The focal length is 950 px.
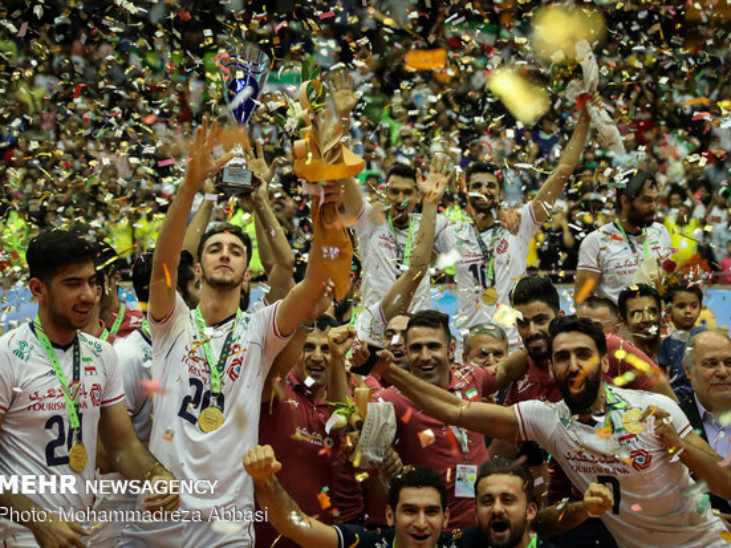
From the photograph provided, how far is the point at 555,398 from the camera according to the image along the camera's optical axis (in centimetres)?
511

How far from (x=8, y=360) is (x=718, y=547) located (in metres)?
3.25

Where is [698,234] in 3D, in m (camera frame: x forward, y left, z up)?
(8.80, -3.10, 0.37)

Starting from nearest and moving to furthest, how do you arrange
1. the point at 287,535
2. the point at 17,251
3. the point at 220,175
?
the point at 287,535 < the point at 220,175 < the point at 17,251

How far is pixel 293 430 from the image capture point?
15.9 feet

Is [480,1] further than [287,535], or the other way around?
[480,1]

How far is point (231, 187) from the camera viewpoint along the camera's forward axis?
561 centimetres

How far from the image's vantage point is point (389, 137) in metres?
10.4

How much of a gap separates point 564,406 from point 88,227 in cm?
487

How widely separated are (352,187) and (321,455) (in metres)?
2.23

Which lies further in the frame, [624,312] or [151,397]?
[624,312]

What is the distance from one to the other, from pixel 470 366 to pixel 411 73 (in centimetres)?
660

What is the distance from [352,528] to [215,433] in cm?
77

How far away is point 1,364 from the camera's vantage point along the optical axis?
3.88m

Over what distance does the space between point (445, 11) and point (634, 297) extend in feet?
21.0

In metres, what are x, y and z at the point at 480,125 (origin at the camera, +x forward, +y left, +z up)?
(10.47, -1.27, 1.64)

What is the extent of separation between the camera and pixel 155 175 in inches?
386

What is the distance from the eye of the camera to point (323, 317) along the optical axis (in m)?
5.59

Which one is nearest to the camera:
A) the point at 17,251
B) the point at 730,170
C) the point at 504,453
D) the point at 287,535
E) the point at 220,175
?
the point at 287,535

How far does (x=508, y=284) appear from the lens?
6.90 metres

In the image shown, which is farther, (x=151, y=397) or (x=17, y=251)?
(x=17, y=251)

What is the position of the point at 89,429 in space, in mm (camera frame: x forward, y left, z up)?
(4055, 1171, -659)

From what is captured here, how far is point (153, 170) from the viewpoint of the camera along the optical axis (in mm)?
9692
